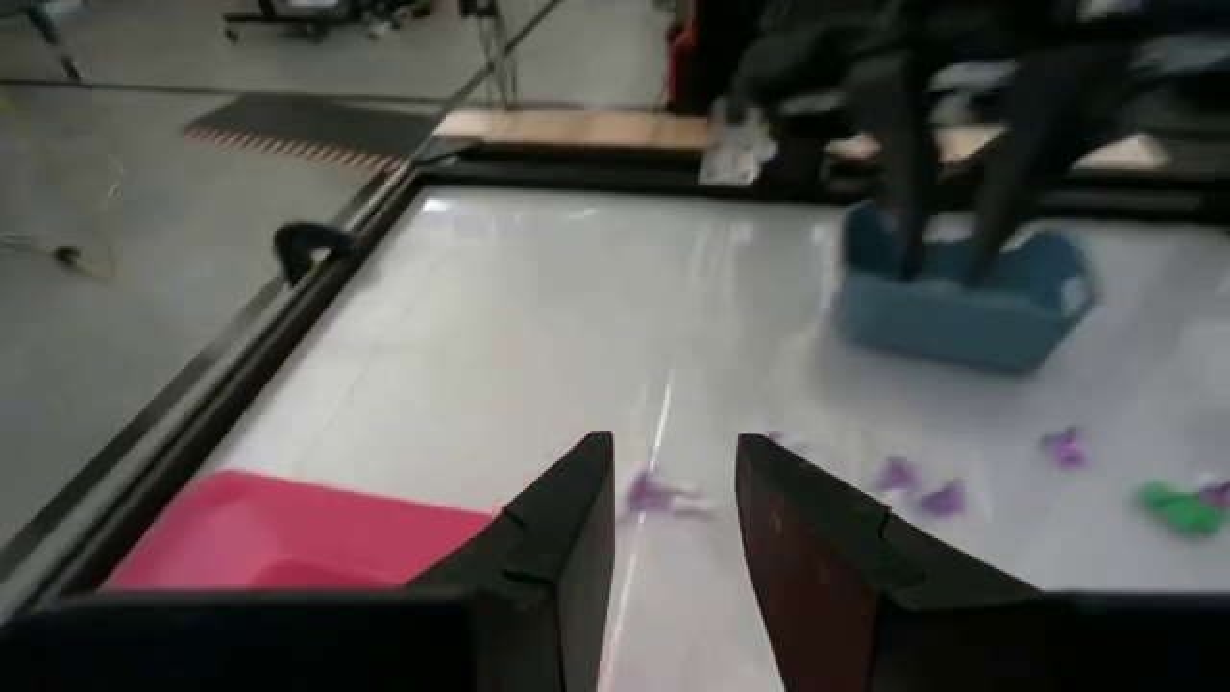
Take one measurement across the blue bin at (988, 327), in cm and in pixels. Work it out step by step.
True size ≈ 14.3 cm
Edge pixels: (843, 272), (1087, 311)
Apparent size = sqrt((1087 - 843)^2 + (311 - 272)^2) = 247 px
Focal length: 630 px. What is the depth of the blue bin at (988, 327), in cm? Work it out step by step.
Depth = focal length * true size / apparent size = 630 * 14.3 / 247 = 36.5 cm
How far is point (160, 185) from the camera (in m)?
2.507
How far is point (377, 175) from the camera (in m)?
2.472
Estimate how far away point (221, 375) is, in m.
0.420
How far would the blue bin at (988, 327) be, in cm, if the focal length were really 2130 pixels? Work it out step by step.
Depth = focal length * true size / apparent size = 2130 * 14.3 / 247 = 123.3 cm
